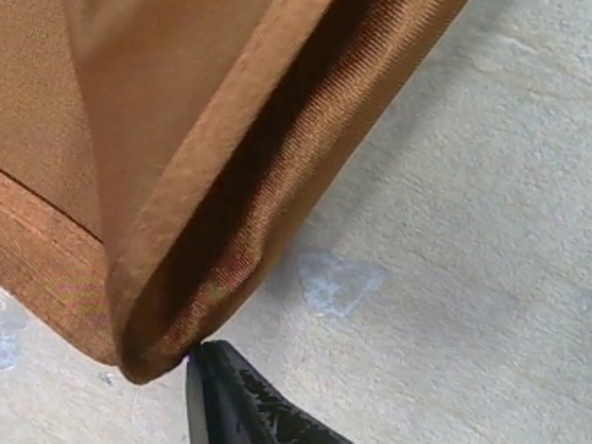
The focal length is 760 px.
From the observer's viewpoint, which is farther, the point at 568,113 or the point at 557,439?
the point at 557,439

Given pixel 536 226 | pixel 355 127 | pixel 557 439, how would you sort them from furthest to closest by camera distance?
pixel 557 439
pixel 536 226
pixel 355 127

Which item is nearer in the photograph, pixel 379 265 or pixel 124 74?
pixel 124 74

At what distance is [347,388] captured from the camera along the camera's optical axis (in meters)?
0.175

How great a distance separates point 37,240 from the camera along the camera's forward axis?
0.152 meters

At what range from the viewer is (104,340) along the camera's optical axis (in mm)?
152

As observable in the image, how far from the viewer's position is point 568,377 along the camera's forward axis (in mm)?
164

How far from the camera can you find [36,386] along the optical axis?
0.632 feet

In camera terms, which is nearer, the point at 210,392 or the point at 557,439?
the point at 210,392

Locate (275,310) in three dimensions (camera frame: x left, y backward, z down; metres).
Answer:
(0.005, -0.168, 0.019)

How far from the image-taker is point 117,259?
13.8cm

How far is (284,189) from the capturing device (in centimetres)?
12.8

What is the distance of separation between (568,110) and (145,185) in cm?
7.3

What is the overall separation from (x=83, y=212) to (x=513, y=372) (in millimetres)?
93

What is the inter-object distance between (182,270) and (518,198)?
0.062 m

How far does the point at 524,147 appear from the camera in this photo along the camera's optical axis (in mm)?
143

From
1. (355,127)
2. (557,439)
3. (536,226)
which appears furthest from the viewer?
(557,439)

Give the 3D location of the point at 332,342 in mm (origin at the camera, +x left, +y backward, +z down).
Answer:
(-7, -169, 26)

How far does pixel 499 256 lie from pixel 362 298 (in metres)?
0.028

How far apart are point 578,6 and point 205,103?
0.061 meters

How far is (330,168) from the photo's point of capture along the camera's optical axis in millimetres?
130

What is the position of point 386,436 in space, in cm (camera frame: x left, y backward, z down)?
(-1.9, -17.9, 4.9)

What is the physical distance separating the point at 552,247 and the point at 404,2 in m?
0.060
